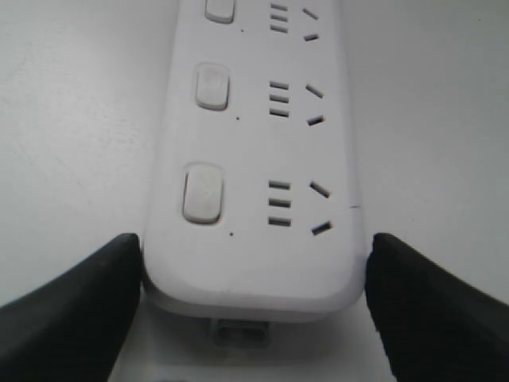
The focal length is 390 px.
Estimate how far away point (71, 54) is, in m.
0.169
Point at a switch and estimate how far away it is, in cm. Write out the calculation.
Position in the image: (203, 193)
Opposite edges: (200, 223), (206, 165)
Size in pixels = sqrt((206 - 200)^2 + (223 - 165)^2) = 58 px
Actual size: about 1.9 cm
Distance = focal length * actual size / size in pixels = 390 * 1.9 / 58 = 12.8 cm
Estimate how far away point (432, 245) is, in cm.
17.5
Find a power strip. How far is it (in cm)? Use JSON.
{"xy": [254, 271], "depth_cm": 11.5}
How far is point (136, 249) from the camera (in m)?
0.115
